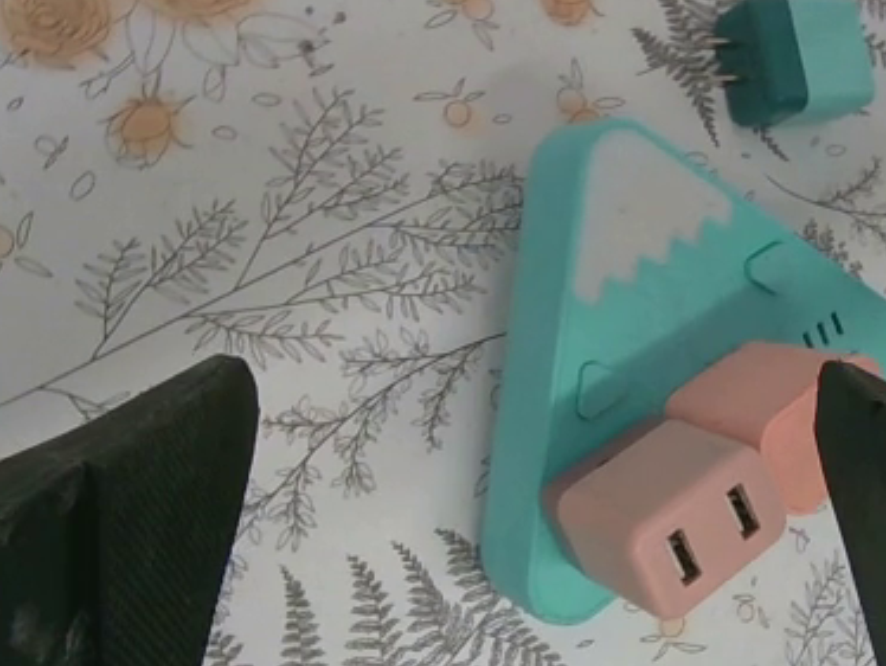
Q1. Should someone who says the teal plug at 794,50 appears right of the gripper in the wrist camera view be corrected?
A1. no

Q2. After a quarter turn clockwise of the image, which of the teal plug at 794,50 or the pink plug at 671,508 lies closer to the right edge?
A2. the teal plug

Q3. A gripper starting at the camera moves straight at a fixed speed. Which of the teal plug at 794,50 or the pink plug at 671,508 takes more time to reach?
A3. the teal plug

